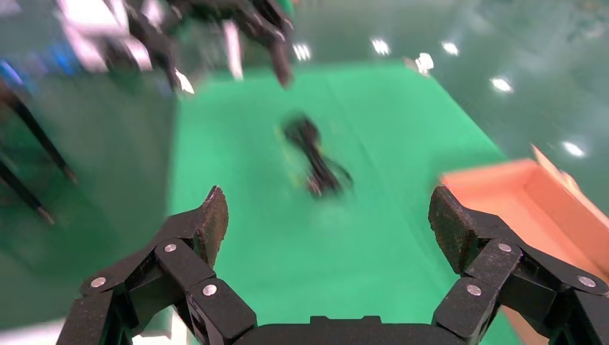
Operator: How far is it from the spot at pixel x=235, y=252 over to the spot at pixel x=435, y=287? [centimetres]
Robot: 25.4 centimetres
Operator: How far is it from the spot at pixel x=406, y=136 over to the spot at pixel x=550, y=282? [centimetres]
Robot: 51.8 centimetres
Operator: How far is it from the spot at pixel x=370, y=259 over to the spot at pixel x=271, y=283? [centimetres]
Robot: 13.2 centimetres
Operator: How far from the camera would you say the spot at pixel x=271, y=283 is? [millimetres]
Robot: 368 millimetres
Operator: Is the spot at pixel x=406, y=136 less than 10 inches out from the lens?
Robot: No
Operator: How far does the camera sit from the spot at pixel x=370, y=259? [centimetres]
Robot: 40.6 centimetres
